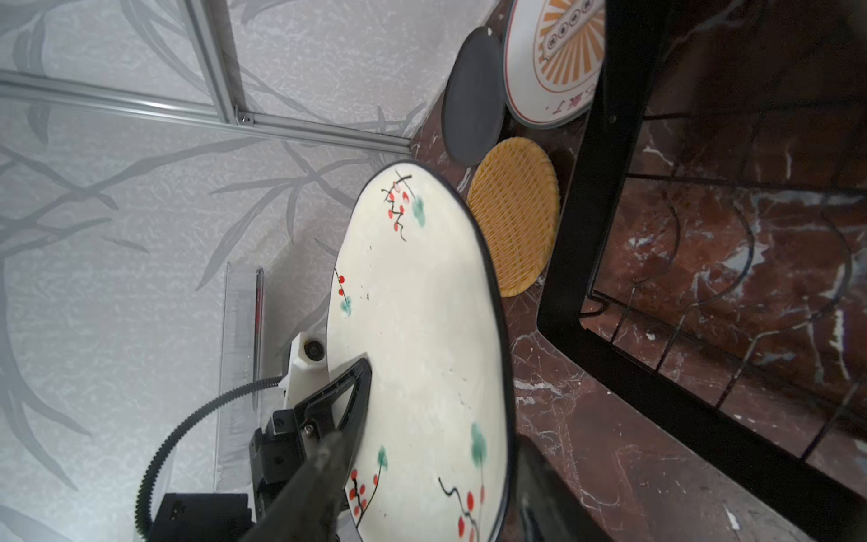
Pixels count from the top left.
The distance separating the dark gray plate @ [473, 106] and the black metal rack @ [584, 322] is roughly 33.0cm.
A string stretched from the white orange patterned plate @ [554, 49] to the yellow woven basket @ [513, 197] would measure 14.7cm.
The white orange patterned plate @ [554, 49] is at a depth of 32.1cm.
